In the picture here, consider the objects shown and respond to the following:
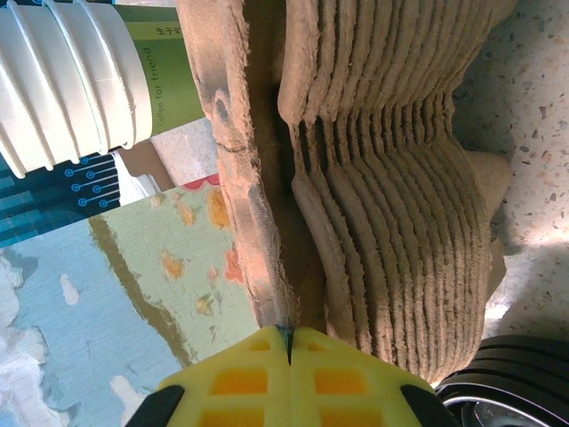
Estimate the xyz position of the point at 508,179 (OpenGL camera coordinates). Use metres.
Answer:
(0.093, 0.016, -0.144)

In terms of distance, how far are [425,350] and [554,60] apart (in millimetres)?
111

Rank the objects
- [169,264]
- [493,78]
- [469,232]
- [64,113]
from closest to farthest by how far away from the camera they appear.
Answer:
[469,232]
[493,78]
[64,113]
[169,264]

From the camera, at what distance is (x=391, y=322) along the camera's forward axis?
0.097 metres

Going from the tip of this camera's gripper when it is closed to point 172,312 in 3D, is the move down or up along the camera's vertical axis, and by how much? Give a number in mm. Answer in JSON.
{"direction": "down", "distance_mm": 35}

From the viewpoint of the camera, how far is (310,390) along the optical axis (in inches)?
2.37

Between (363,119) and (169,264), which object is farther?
(169,264)

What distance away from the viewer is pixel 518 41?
128 mm

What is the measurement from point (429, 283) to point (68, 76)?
0.622 ft

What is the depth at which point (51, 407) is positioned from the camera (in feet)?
0.688

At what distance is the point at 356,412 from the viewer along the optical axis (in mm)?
57

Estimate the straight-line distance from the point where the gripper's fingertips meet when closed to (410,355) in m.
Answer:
0.038

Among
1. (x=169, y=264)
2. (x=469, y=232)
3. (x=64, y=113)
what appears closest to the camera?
(x=469, y=232)

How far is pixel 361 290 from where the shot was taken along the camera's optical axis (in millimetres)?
91

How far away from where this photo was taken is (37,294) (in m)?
0.220

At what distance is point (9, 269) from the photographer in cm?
21.7

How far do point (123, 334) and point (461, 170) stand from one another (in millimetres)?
230

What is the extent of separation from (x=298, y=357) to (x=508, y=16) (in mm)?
143

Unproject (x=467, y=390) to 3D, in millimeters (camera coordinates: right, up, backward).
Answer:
(74, -71, -140)

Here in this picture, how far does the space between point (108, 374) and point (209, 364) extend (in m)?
0.200

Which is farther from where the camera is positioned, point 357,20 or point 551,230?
point 551,230

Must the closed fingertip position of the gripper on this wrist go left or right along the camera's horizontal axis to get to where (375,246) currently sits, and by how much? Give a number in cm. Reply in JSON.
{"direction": "right", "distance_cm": 2.2}

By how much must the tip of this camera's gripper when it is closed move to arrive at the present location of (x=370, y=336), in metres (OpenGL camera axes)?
(0.022, 0.002, -0.003)

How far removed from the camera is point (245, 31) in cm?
6.7

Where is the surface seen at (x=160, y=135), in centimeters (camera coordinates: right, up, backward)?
(-19.6, 12.7, -54.3)

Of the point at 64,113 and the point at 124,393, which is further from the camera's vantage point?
the point at 124,393

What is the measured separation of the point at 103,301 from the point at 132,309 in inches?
0.78
